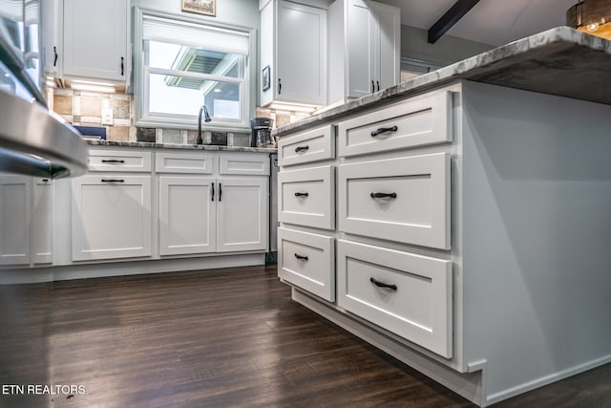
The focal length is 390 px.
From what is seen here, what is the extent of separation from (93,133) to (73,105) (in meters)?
0.35

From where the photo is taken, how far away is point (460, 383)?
1122mm

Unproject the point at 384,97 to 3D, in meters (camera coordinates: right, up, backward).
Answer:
(0.26, 0.35, -1.28)

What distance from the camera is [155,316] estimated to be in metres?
1.86

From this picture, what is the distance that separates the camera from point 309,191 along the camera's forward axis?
70.8 inches

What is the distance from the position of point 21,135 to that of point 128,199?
2772 mm

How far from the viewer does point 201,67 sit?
3738mm

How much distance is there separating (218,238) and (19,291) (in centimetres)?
271

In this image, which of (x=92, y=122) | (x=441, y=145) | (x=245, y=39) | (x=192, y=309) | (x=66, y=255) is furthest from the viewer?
(x=245, y=39)

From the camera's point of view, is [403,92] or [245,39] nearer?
[403,92]

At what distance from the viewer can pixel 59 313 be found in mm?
1872

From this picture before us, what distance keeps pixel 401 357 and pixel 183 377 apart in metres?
0.72

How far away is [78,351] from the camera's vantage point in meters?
1.44

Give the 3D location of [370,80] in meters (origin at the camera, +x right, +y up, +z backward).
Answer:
(0.65, 1.23, -3.93)

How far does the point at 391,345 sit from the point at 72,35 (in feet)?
10.2

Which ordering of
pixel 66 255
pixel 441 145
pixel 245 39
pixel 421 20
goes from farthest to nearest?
1. pixel 421 20
2. pixel 245 39
3. pixel 66 255
4. pixel 441 145

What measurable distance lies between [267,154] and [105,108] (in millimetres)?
1411

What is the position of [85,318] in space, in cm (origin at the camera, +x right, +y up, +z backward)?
(-102, -53, -182)

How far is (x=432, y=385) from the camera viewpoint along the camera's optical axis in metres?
1.18

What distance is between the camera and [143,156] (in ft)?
9.34

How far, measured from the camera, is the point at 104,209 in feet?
9.01

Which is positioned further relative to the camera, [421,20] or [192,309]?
[421,20]

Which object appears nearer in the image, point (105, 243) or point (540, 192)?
point (540, 192)
